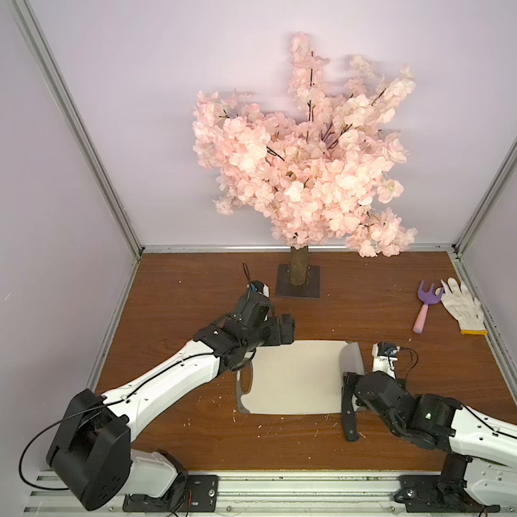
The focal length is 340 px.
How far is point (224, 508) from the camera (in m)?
0.738
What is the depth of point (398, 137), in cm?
81.3
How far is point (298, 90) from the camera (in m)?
0.714
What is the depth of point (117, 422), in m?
0.428
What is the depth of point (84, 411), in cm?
43.4
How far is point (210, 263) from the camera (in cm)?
122.0
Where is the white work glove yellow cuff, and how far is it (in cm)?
(468, 311), 105.4 cm
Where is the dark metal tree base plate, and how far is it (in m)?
(284, 286), 1.125 m
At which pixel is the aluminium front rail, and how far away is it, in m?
(237, 494), 0.762 m
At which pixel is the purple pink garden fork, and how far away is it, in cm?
(430, 297), 107.5 cm
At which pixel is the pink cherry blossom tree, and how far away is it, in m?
(322, 169), 0.659 m
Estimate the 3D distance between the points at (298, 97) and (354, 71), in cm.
13.7
